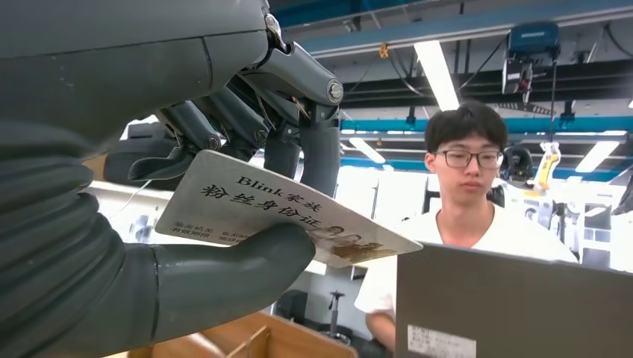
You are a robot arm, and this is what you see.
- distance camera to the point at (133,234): 37 inches
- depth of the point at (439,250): 12 inches
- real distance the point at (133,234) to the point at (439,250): 35 inches
